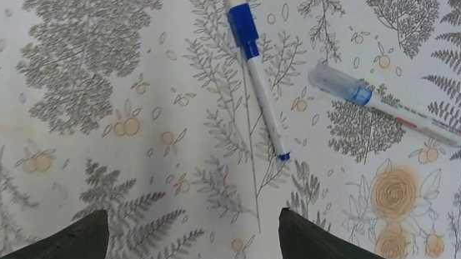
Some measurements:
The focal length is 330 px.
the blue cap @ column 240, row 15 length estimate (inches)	1.3
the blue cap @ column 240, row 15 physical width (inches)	0.6
